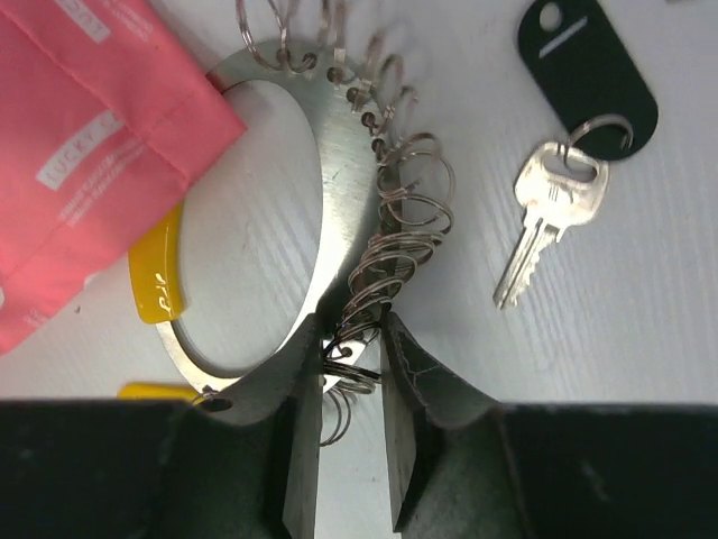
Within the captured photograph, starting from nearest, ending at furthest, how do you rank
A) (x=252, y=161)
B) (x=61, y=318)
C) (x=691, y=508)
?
(x=691, y=508), (x=252, y=161), (x=61, y=318)

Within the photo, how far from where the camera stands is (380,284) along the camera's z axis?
0.463ft

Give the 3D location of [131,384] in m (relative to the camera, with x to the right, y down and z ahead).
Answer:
(-0.096, 0.048, 0.184)

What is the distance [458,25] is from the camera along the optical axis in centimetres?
12.0

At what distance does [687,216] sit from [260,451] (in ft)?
0.446

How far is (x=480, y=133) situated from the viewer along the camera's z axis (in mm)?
128

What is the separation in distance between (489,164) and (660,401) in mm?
98

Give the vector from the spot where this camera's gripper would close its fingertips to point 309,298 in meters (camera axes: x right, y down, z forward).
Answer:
(-0.016, -0.007, 0.005)

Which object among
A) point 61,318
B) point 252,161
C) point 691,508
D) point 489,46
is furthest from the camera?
point 61,318

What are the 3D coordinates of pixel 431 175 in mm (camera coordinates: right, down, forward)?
(22, -29, 134)

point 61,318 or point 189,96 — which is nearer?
point 189,96

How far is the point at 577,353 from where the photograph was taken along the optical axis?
14.5 cm

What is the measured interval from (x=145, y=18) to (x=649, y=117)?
14.5 centimetres

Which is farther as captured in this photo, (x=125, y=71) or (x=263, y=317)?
(x=263, y=317)

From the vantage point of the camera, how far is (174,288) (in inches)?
6.38

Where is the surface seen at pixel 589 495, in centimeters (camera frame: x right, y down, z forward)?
(1.6, 1.6, 3.1)

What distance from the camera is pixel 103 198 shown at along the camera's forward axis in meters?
0.125

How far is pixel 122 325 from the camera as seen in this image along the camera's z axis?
17.5 cm

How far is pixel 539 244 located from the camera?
135 millimetres

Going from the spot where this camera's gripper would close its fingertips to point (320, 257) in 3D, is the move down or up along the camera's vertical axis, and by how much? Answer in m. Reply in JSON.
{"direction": "up", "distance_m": 0.021}

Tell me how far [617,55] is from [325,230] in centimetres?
9.5

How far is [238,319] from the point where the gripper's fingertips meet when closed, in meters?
0.046

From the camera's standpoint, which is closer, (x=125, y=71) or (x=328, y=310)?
(x=125, y=71)

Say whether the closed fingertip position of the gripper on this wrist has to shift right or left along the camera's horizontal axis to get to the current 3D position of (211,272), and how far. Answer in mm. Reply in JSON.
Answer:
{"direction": "left", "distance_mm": 52}

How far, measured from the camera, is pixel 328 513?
18.8 cm

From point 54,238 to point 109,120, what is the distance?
0.042 meters

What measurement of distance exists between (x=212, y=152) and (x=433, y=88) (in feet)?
0.221
